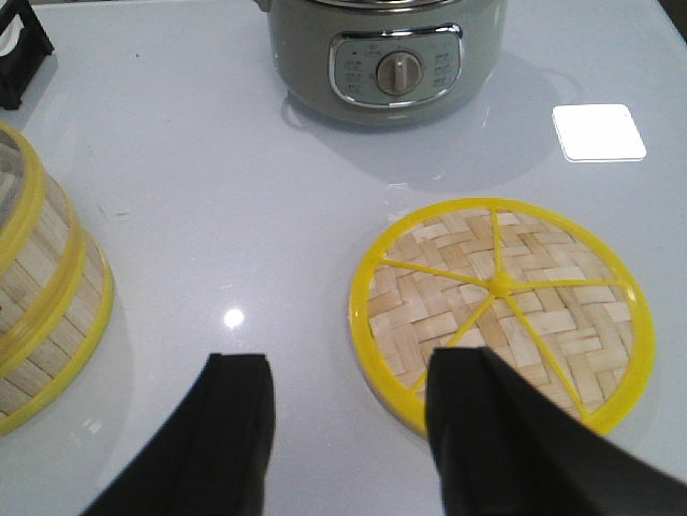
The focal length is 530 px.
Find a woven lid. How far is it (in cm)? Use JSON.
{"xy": [500, 305], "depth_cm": 37.9}
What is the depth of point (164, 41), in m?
0.676
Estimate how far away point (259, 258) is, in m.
0.464
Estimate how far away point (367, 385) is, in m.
0.390
